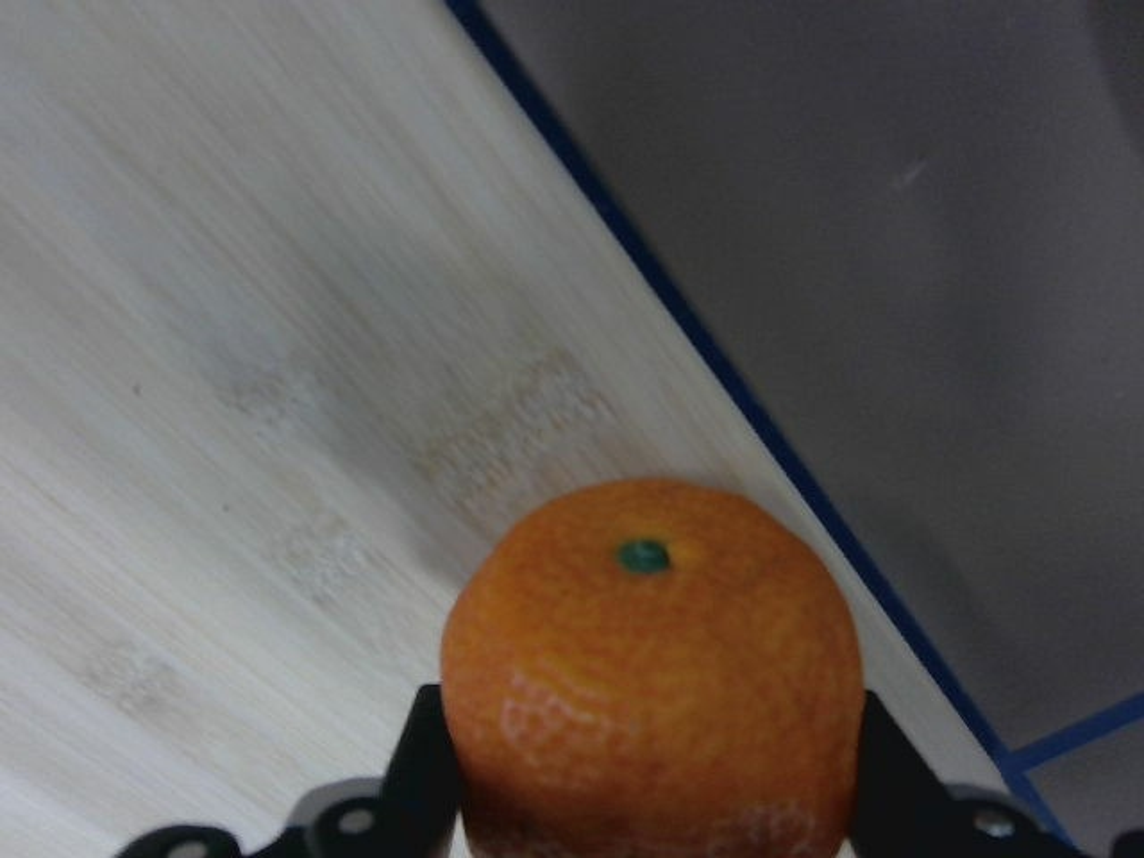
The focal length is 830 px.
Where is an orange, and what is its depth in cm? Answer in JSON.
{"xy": [653, 692], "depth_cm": 11.6}
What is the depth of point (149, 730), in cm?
18.9
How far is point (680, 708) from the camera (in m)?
0.115
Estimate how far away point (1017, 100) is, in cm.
13.7
